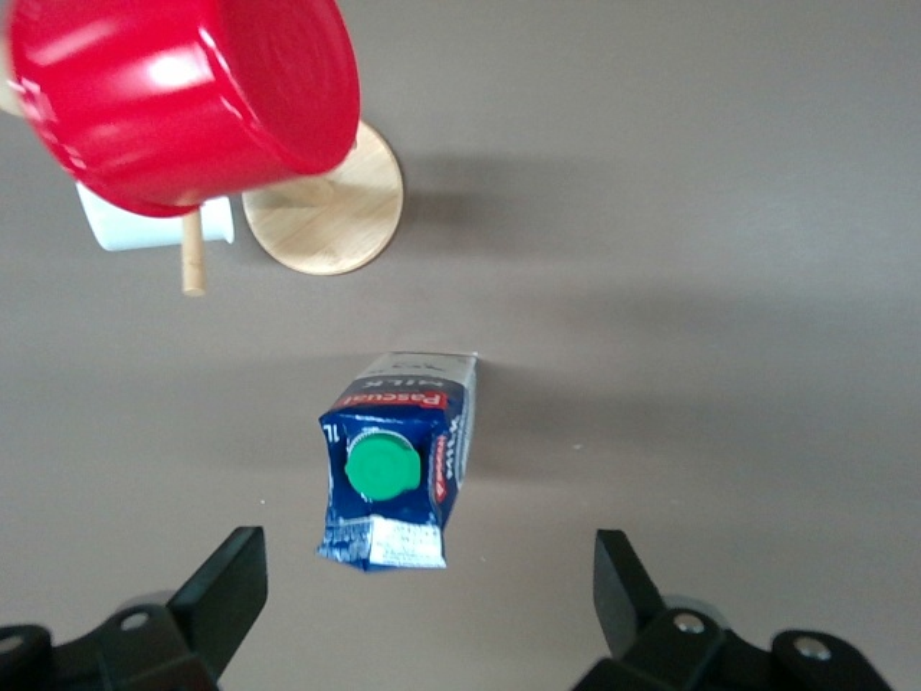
1. whats the distance to the milk at (x=396, y=467) from the gripper fingers
Give it in inches. Just the number.
4.1
